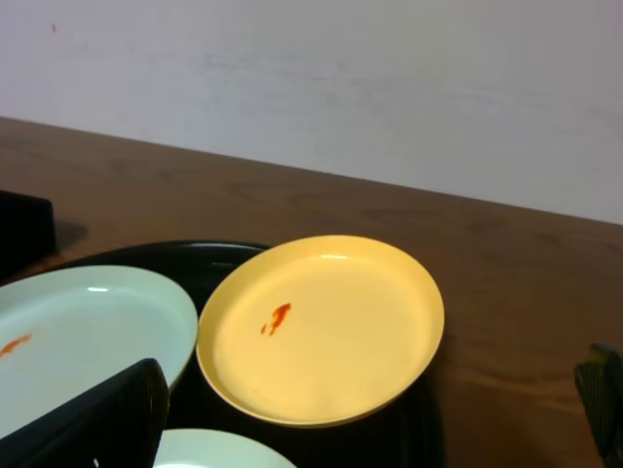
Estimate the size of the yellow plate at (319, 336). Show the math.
True size ≈ 17.5 cm
Edges: (199, 330), (441, 330)
Size in the image = 441 − 199 = 242 px
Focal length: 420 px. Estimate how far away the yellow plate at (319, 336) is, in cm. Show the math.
Depth = focal length × true size / size in the image = 420 × 17.5 / 242 = 30.4 cm
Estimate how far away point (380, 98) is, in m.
0.58
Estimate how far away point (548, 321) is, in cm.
38.9
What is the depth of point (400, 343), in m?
0.31
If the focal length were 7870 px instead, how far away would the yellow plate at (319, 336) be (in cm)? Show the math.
Depth = focal length × true size / size in the image = 7870 × 17.5 / 242 = 569.1 cm
